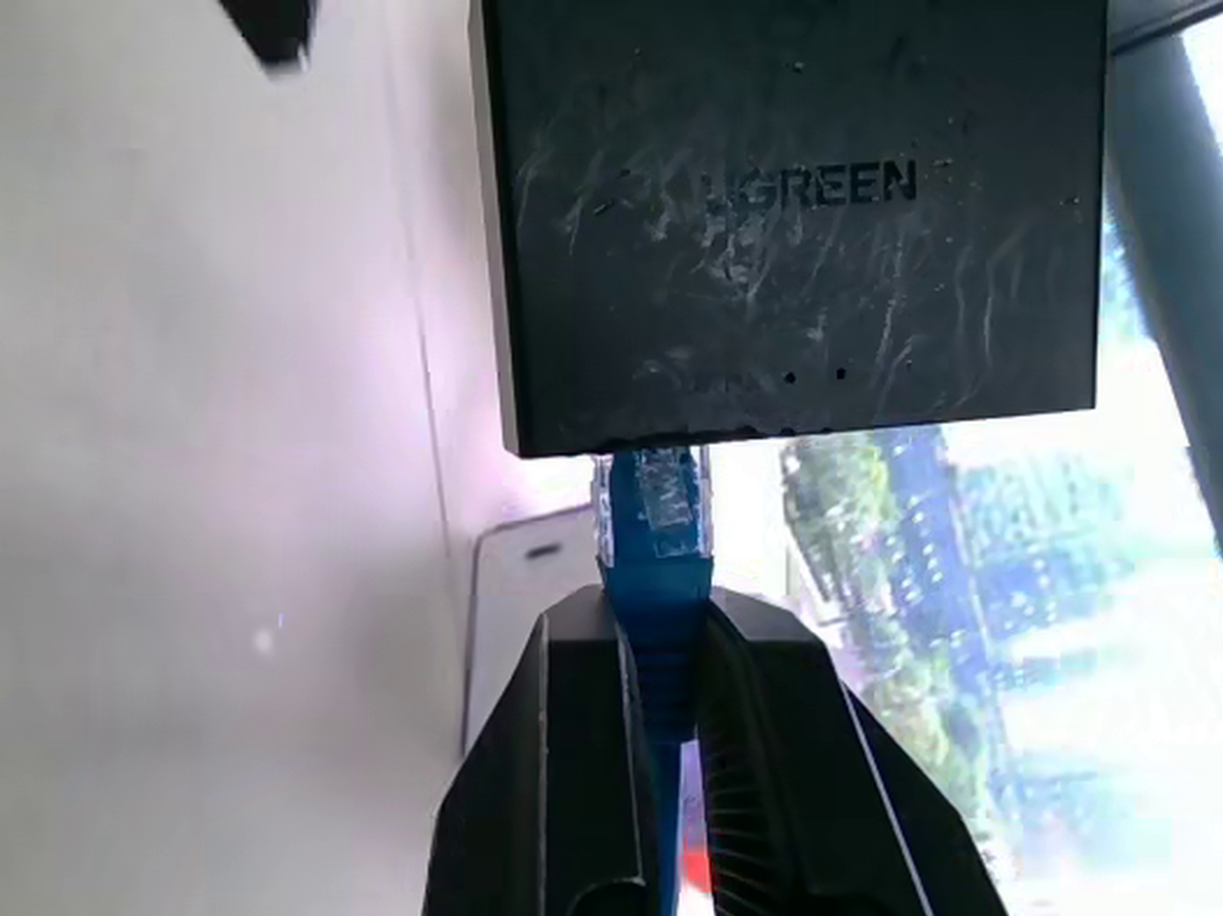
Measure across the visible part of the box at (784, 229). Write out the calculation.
Actual size: about 5.0 cm
Edge pixels: (487, 229), (1098, 229)
Apparent size = 1098 - 487 = 611 px
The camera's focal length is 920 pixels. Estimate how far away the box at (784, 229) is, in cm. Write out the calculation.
Depth = focal length * actual size / apparent size = 920 * 5.0 / 611 = 7.5 cm
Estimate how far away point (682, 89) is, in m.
0.071
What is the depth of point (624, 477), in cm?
8.5
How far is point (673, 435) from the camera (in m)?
0.077
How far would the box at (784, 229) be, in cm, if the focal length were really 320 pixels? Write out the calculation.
Depth = focal length * actual size / apparent size = 320 * 5.0 / 611 = 2.6 cm
